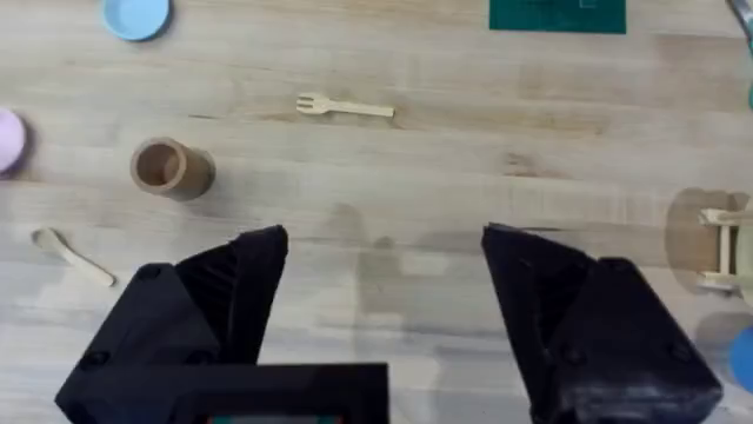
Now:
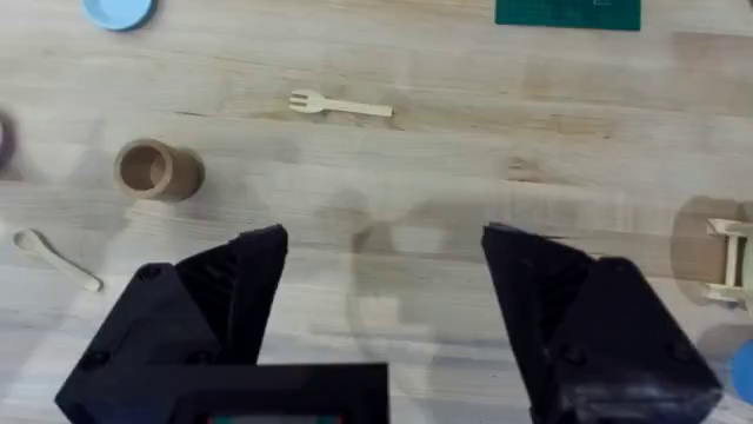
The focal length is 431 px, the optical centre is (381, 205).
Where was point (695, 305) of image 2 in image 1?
[691, 294]
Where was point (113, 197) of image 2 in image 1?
[127, 196]
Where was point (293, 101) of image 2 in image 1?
[300, 104]
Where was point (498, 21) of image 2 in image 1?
[492, 27]
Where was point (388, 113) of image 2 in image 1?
[390, 113]
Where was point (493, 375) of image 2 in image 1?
[495, 365]
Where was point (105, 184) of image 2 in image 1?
[120, 183]
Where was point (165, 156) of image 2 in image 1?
[179, 152]
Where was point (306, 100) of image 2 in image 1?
[312, 102]
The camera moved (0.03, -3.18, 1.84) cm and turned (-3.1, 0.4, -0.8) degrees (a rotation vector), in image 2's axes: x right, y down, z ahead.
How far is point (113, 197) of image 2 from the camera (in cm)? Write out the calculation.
Match in image 1: (127, 196)
Lens distortion: small
With the camera's turn undone = (127, 196) rotated by (3.1, -0.4, 0.8) degrees = (123, 169)
Parallax in y = 169 − 197 = -28 px
Pixels from centre = 169 − 205 = -36 px
Depth = (focal length × move down − pixels from centre × move ahead) / parallax = (431 × (-3.18) − (-36) × 1.84) / (-28) = (-1370.58 − (-66.24)) / (-28) = -1304.34 / (-28) = 46.6 cm
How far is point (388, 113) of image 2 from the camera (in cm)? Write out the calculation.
Match in image 1: (390, 113)
Lens distortion: small
With the camera's turn undone = (390, 113) rotated by (3.1, -0.4, 0.8) degrees = (389, 88)
Parallax in y = 88 − 113 = -25 px
Pixels from centre = 88 − 205 = -117 px
Depth = (focal length × move down − pixels from centre × move ahead) / parallax = (431 × (-3.18) − (-117) × 1.84) / (-25) = (-1370.58 − (-215.28)) / (-25) = -1155.3 / (-25) = 46.2 cm
